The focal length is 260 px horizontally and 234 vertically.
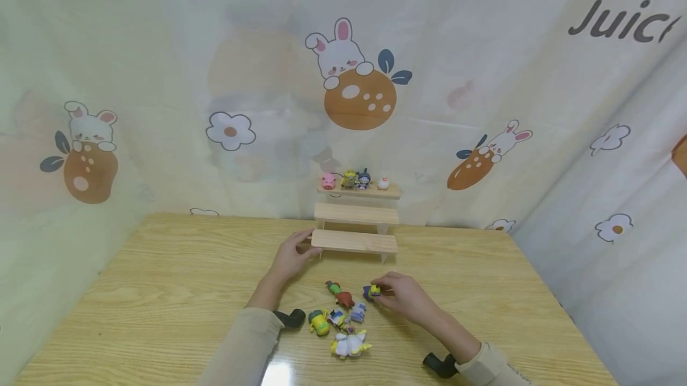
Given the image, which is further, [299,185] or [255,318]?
[299,185]

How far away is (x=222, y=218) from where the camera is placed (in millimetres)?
714

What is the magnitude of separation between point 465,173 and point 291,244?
44.5cm

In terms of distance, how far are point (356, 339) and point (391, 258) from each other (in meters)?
0.234

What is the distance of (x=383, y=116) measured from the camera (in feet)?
1.687

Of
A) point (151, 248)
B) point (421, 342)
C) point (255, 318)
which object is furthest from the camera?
point (151, 248)

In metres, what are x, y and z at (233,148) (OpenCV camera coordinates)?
(-0.199, -0.100, 0.531)

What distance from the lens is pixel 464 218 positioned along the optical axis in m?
0.750

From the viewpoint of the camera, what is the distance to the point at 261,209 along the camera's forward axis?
0.698 m

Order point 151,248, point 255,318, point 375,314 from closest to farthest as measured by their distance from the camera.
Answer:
point 255,318 → point 375,314 → point 151,248

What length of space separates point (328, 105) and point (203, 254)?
0.463 metres

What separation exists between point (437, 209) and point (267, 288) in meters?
0.483

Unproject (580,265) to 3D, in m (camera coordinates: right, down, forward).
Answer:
(0.689, 0.223, 0.732)

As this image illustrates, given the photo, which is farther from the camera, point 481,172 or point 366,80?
point 481,172

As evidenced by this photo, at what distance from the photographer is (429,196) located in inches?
26.50

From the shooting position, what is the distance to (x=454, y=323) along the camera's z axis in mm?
417

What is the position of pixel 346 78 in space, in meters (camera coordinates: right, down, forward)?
(0.025, -0.224, 0.460)

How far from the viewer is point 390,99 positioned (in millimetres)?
488

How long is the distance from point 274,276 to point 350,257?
19.8cm

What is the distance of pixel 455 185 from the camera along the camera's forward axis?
64.6cm

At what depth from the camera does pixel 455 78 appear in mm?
455

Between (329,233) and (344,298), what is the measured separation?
168mm

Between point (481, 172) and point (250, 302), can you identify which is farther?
point (481, 172)
